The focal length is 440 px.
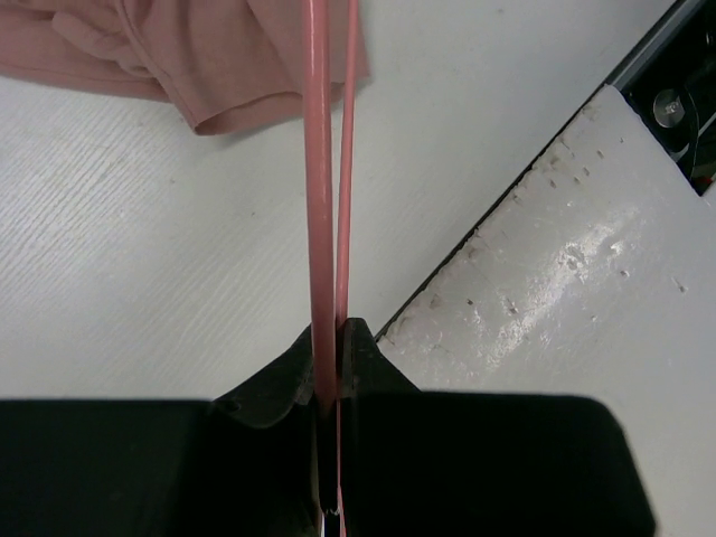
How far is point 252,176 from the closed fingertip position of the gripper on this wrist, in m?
0.17

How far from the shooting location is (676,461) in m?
0.38

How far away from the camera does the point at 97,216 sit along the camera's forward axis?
0.895 feet

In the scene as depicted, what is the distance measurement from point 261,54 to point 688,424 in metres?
0.45

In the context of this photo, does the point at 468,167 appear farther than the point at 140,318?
Yes

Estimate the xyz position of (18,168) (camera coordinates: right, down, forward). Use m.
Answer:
(-0.203, -0.065, 0.261)

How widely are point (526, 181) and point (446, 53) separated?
0.11 metres

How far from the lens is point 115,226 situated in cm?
27.6

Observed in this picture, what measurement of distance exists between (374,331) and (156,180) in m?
0.18

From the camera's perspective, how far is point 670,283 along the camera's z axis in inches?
14.24

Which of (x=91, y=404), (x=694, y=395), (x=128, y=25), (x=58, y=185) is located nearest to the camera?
(x=91, y=404)

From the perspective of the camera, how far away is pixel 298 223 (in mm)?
298

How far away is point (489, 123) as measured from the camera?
0.32 meters

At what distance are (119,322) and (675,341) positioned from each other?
0.44 metres

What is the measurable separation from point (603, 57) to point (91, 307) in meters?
0.41

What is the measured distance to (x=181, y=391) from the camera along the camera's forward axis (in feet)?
0.97

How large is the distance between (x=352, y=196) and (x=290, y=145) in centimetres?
5.4

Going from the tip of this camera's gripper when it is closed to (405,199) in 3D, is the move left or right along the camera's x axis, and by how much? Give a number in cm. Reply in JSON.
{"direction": "right", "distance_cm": 4.2}

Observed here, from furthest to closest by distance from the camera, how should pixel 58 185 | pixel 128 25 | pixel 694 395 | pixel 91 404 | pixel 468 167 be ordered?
pixel 694 395, pixel 468 167, pixel 58 185, pixel 128 25, pixel 91 404

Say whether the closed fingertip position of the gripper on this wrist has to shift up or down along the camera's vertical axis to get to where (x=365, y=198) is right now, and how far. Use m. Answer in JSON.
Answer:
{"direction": "up", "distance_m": 0.070}

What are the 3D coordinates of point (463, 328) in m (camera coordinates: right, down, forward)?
(0.083, 0.040, 0.330)

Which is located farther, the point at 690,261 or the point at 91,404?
the point at 690,261

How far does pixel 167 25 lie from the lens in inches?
8.87

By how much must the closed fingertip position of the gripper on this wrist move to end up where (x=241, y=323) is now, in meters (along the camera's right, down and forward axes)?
(-0.071, 0.016, 0.149)

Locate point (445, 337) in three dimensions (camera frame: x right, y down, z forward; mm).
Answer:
(69, 46, 328)

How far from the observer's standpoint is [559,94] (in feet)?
1.07

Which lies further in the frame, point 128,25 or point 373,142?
point 373,142
